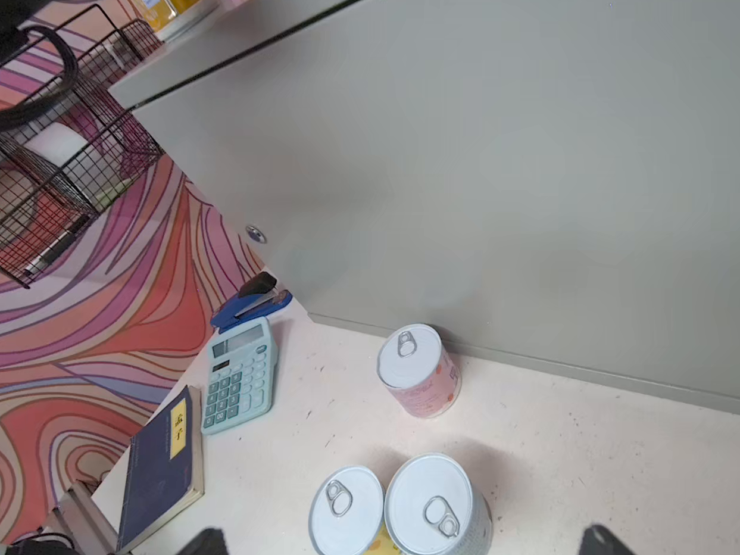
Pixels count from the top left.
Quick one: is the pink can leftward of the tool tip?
nope
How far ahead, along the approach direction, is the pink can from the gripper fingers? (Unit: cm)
27.1 centimeters
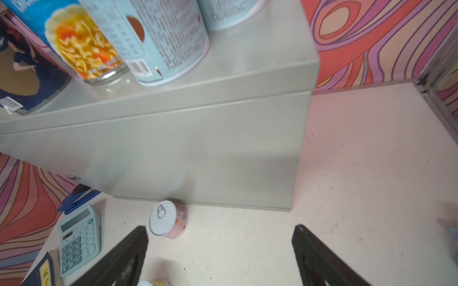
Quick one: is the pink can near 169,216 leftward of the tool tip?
yep
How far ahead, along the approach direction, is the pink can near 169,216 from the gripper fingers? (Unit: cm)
20.8 centimeters
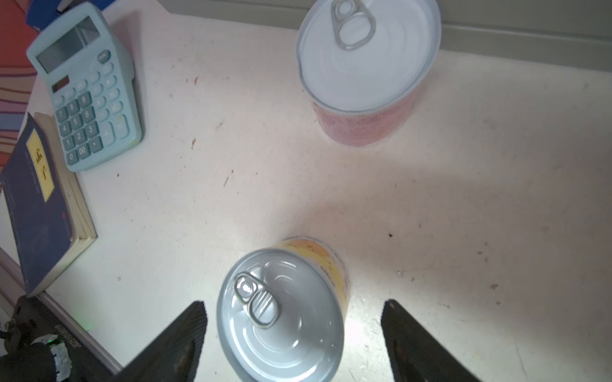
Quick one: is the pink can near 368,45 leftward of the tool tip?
nope
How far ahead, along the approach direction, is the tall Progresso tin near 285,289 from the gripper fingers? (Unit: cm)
2.2 centimeters
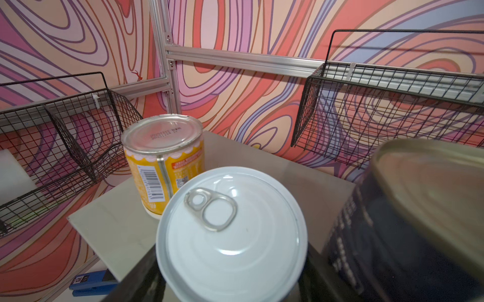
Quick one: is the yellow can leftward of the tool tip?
yep
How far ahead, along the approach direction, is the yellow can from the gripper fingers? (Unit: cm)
6.0 centimeters
